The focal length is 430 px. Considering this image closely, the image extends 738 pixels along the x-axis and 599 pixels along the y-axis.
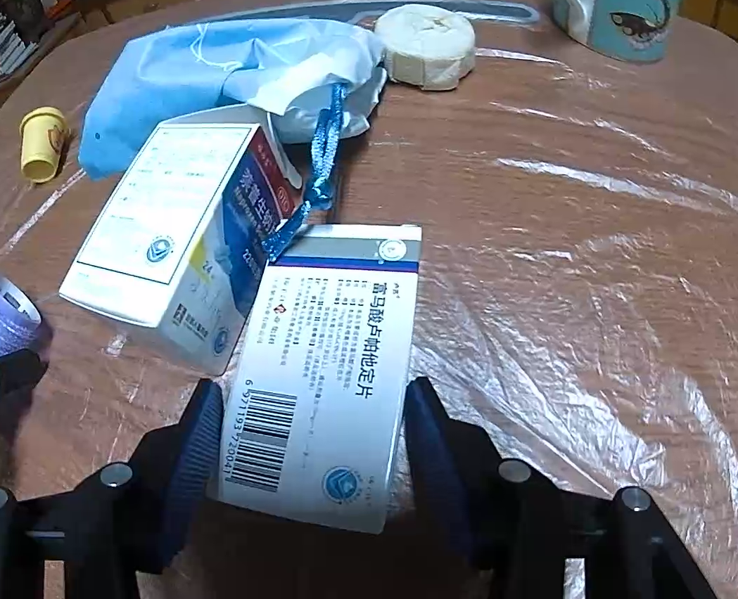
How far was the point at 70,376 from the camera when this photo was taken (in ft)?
0.481

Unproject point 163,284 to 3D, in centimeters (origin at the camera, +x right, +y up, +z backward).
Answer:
(-5.5, 0.4, -10.8)

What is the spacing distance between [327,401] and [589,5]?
0.810ft

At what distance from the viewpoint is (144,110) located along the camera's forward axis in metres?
0.141

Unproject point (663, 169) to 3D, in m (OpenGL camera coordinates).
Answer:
(0.141, 0.059, -0.162)

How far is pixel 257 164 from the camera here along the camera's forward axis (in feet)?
0.446

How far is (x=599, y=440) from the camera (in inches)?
4.68

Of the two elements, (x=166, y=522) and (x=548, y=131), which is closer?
(x=166, y=522)

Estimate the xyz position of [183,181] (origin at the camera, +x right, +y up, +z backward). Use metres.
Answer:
(-0.058, 0.038, -0.124)

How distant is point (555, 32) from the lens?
0.216 meters

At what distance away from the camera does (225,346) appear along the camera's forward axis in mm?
140

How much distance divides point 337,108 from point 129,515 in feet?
0.429

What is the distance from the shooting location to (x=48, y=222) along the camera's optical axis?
190 mm

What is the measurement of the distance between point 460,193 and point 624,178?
0.078m

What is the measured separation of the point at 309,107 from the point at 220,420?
10.7 centimetres

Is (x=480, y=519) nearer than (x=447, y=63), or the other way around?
(x=480, y=519)

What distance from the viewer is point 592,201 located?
158mm

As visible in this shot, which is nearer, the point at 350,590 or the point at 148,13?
the point at 350,590

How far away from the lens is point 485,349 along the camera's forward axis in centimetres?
13.7

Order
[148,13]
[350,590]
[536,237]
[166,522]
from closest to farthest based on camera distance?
1. [166,522]
2. [350,590]
3. [536,237]
4. [148,13]

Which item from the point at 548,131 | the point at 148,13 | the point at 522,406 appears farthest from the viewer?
the point at 148,13

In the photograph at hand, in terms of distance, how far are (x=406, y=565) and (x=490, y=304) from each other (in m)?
0.088

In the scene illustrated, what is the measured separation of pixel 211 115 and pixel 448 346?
0.379 feet
